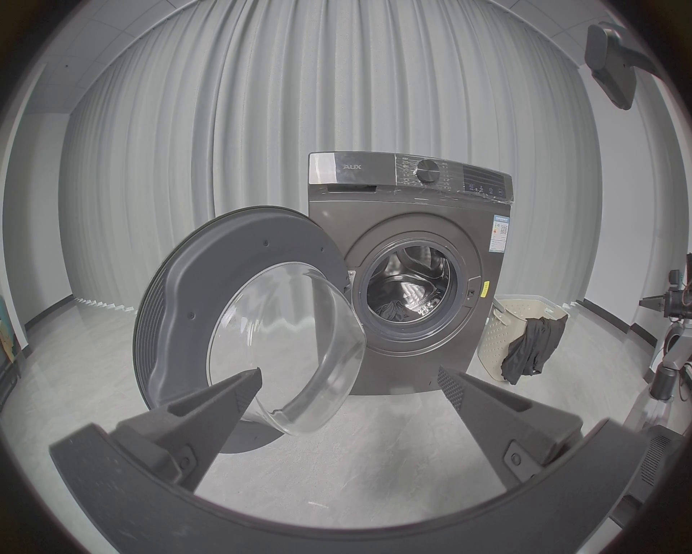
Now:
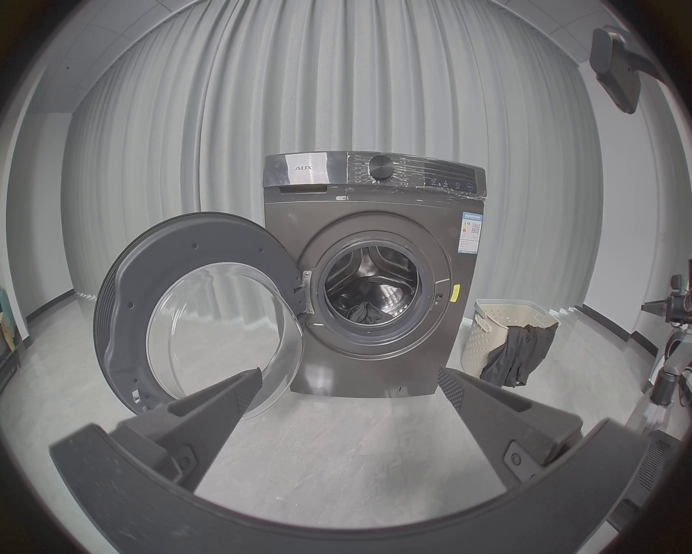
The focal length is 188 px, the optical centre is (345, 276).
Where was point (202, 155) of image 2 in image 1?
[216, 152]
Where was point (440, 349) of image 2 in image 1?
[469, 342]
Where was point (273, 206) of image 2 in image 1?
[320, 205]
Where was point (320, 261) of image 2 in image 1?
[365, 260]
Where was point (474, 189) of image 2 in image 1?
[504, 194]
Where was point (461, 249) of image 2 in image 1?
[491, 248]
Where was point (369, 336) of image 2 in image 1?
[404, 333]
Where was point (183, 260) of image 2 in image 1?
[254, 259]
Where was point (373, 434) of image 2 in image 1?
[409, 428]
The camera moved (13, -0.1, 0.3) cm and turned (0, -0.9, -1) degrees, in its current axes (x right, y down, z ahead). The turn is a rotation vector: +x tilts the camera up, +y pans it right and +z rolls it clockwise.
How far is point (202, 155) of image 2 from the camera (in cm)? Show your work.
Same point in image 1: (216, 152)
Lens distortion: too large to triangulate
Depth by eye ≈ 79.1 cm
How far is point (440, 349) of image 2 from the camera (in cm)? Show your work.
Same point in image 1: (469, 342)
Lens distortion: too large to triangulate
Depth by eye ≈ 57.4 cm
